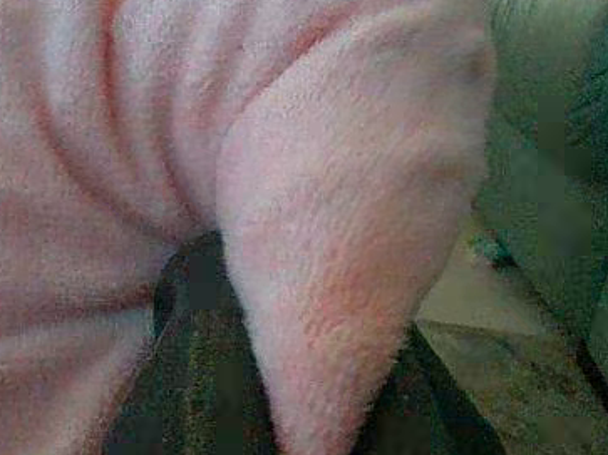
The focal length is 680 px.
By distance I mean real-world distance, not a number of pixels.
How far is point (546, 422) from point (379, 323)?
0.727 meters

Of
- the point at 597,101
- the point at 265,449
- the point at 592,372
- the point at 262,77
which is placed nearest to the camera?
the point at 265,449

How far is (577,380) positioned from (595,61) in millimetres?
362

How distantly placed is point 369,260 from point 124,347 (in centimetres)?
4.4

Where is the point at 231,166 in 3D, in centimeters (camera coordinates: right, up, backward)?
(-0.9, 0.8, -8.4)

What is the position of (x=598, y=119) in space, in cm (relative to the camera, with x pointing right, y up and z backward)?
(25.4, 9.4, -63.1)

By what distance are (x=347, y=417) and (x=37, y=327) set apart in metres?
0.048

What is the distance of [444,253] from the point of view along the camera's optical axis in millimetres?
73

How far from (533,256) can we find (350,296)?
0.833 meters

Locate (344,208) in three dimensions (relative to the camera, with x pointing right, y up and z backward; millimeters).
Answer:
(4, 2, -66)

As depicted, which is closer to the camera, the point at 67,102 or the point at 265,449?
the point at 265,449

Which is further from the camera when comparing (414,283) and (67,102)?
(67,102)

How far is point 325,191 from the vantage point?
2.66 inches

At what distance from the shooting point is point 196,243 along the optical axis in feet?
0.295

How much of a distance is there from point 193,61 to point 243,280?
0.034 meters

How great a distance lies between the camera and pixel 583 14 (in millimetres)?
642

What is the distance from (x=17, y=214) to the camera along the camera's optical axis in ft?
0.295

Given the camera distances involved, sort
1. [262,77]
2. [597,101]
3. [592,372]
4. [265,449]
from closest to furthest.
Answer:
1. [265,449]
2. [262,77]
3. [597,101]
4. [592,372]

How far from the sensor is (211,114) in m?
0.089

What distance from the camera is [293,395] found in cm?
6.3

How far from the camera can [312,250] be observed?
2.59 inches

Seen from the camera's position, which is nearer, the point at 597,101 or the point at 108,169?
the point at 108,169

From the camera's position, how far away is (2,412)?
8.2cm
